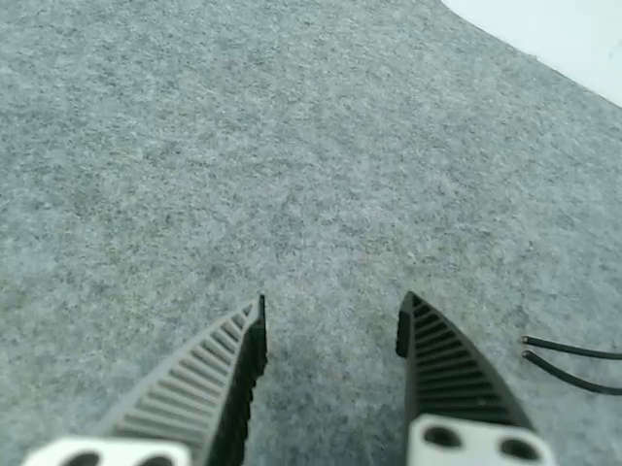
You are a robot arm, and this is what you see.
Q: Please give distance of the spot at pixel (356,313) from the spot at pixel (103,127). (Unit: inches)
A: 6.2 in.
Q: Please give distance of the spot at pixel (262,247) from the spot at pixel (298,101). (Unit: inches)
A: 4.3 in.
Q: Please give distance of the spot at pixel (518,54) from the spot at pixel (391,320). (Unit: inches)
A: 11.9 in.
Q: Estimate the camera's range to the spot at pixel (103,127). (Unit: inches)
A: 8.8 in.
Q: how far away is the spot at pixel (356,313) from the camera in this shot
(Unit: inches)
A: 8.1 in.
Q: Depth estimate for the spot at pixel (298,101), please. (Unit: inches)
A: 10.7 in.
